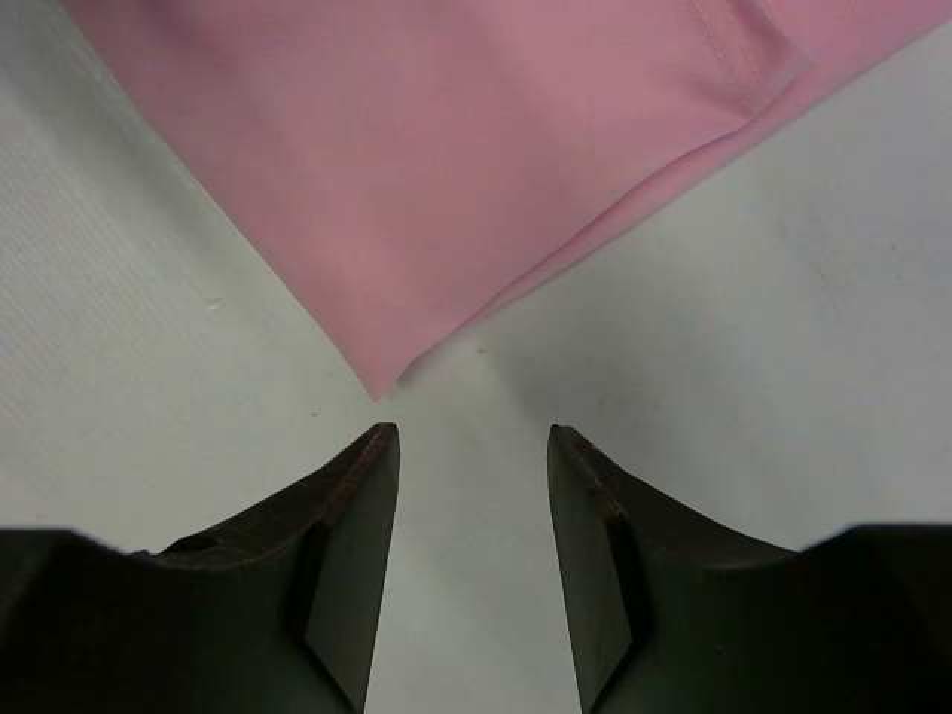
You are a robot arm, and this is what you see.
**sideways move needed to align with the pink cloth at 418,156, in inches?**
0.7 to the left

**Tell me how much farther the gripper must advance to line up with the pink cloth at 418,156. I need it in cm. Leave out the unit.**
9.4

